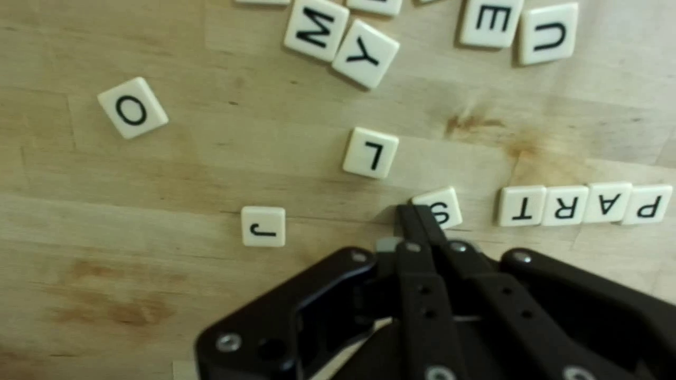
<question>How far back from the lens is the spot at pixel 601,77? Round it.</question>
<answer>about 15 cm</answer>
<question>farther from camera: the spot at pixel 170,193 or the spot at pixel 29,344?</question>
<answer>the spot at pixel 29,344</answer>
<question>closer one? the spot at pixel 557,240 / the spot at pixel 648,111</question>
<answer>the spot at pixel 648,111</answer>
<question>What is the Euclidean distance between the spot at pixel 397,110 and the spot at pixel 29,344? Round it.</question>
<answer>about 22 cm</answer>
